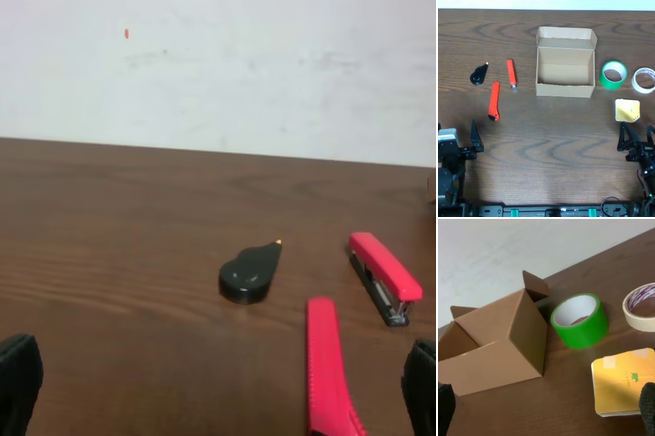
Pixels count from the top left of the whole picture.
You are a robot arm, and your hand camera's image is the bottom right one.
Verify: width of the green tape roll seen at (581, 333) > 1 inch? Reply YES or NO. YES
